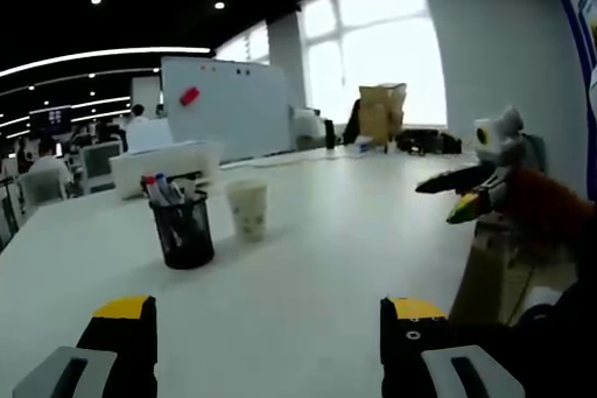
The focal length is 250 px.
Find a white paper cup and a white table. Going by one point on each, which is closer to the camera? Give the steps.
White paper cup: pixel (247, 209), depth ≈ 39.5 cm
White table: pixel (288, 291), depth ≈ 27.1 cm
Comparison: 27.1 < 39.5
Closer to the camera: white table
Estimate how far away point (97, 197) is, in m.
0.860
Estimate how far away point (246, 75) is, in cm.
139.9
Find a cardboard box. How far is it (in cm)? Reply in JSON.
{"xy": [381, 113], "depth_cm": 147.0}
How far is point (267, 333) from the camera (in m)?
0.206
